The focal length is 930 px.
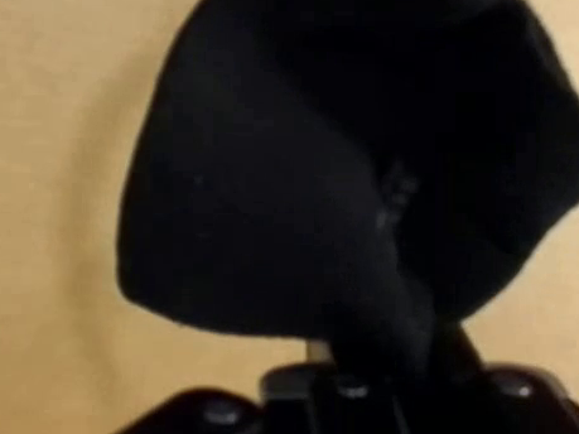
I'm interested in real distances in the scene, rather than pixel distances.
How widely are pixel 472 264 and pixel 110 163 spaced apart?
0.814 feet

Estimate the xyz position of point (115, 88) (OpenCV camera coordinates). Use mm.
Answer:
(-69, -50, 364)

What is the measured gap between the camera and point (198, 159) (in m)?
0.135

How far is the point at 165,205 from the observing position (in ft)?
0.453

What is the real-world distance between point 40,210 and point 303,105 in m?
0.258

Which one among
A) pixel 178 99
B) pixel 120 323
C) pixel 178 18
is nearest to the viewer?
pixel 178 99

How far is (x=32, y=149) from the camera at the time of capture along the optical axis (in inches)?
14.44

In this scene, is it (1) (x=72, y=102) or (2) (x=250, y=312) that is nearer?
(2) (x=250, y=312)

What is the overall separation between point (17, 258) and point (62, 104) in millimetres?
68

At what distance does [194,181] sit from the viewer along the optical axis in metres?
0.136

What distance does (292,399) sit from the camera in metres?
0.128

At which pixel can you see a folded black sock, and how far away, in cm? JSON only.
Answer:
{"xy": [264, 188], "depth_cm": 13.6}

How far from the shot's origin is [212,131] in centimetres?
13.6

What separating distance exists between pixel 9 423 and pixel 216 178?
1.002 feet

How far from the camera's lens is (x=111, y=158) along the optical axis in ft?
1.220

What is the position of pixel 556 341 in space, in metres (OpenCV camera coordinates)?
(0.119, 0.056, 0.425)

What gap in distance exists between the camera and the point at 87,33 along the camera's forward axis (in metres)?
0.356

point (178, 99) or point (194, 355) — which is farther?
point (194, 355)
